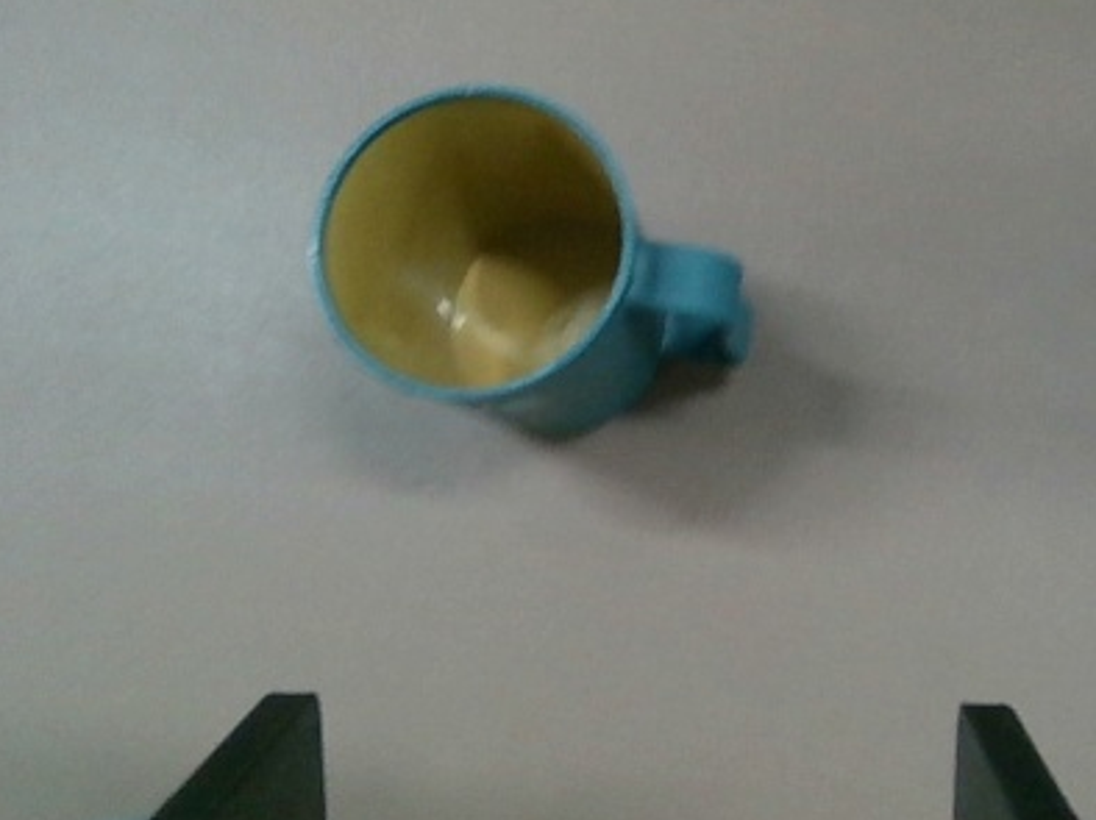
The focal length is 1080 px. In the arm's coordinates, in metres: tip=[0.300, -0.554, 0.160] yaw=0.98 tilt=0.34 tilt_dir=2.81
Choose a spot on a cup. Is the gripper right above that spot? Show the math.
Cup: at (493, 279)
Going straight down, the gripper lands at: (730, 689)
Error right in the picture ≈ -0.075 m
Error up in the picture ≈ 0.132 m
Picture right, in the arm's axes = (cos(yaw), sin(yaw)) = (cos(0.98), sin(0.98)) = (0.557, 0.830)
Picture up, in the arm's axes = (-sin(yaw), cos(yaw)) = (-0.830, 0.557)
Move = error right · picture right + error up · picture up = -0.075 · (0.557, 0.830) + 0.132 · (-0.830, 0.557) = (-0.151, 0.011) m
Goal = tip + move = (0.300, -0.554) + (-0.151, 0.011) = (0.149, -0.543) m
Length of the move = √((-0.151)² + 0.011²) = 0.151 m
Lined up (within 0.02 m)? 0.151 ≥ 0.02, so no
